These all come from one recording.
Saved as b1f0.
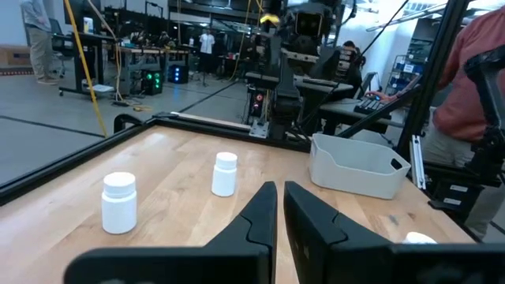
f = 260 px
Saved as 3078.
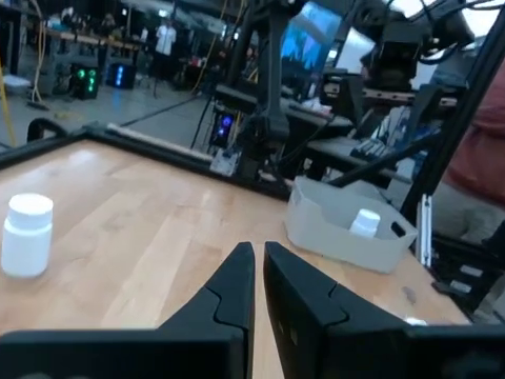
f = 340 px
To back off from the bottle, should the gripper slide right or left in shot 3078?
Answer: right
